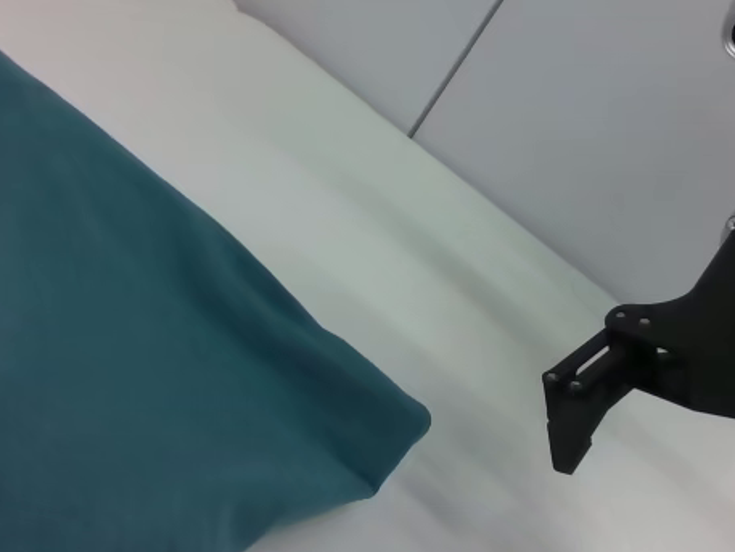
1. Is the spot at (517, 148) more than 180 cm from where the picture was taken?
No.
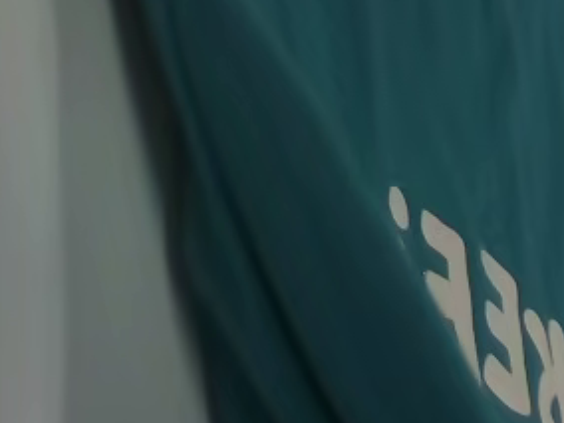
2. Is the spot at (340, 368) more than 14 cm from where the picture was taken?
Yes.
